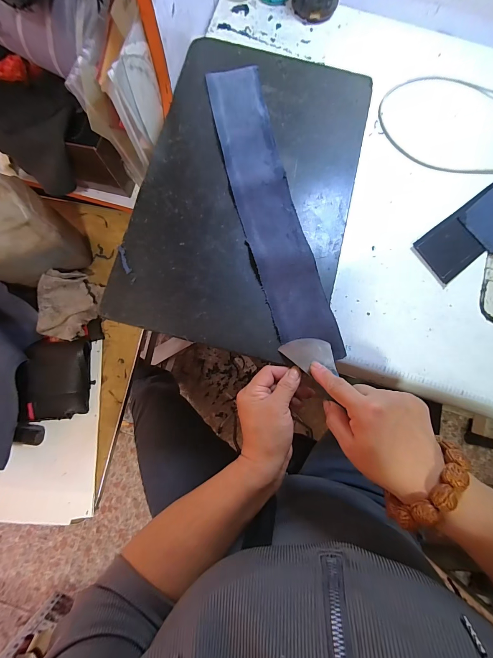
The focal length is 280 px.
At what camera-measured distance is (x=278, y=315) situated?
1.071 feet

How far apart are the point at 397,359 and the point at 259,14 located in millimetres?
539

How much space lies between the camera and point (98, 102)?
0.341 meters

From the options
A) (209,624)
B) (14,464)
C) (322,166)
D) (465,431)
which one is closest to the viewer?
(209,624)

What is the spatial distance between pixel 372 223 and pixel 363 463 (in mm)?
297

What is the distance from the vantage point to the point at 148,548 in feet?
0.867

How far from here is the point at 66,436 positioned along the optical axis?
1.702ft

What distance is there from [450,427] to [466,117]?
1.019 m

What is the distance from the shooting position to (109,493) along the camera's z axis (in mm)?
998

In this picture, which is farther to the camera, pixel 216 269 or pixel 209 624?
pixel 216 269

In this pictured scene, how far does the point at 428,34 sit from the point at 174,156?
0.438 metres

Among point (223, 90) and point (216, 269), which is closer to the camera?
point (216, 269)

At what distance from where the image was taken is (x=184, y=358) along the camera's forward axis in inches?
43.05

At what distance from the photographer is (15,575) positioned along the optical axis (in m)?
0.947

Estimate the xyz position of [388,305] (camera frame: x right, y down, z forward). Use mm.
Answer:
(179, -30, 360)

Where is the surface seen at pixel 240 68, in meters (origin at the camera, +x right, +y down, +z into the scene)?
(-0.009, -0.343, 0.374)

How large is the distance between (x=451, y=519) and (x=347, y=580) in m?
0.089

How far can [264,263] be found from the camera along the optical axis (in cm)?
32.5

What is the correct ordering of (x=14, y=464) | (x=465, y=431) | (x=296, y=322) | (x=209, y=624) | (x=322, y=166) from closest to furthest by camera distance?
1. (x=209, y=624)
2. (x=296, y=322)
3. (x=322, y=166)
4. (x=14, y=464)
5. (x=465, y=431)

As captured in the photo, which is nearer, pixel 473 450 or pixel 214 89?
pixel 214 89

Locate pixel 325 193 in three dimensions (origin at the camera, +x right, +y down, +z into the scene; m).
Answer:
(0.098, -0.168, 0.354)

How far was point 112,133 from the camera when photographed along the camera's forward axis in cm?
37.1

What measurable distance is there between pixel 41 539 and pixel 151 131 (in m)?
1.274
